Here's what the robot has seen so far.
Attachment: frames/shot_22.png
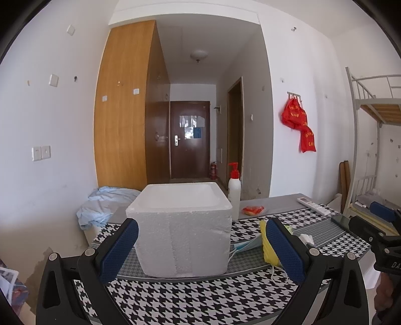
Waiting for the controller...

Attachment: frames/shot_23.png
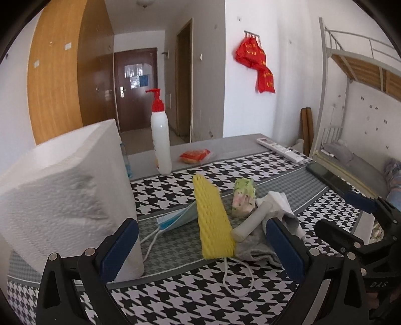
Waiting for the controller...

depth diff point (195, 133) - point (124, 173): 1834 mm.
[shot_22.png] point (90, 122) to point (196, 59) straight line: 2120 mm.
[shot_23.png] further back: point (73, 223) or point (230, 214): Point (230, 214).
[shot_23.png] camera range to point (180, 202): 280 mm.
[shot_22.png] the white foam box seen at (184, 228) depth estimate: 237 mm.
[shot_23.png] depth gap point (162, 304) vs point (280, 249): 47 mm.
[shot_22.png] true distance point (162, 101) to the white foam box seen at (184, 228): 2521 mm.
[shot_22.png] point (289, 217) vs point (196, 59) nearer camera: Point (289, 217).
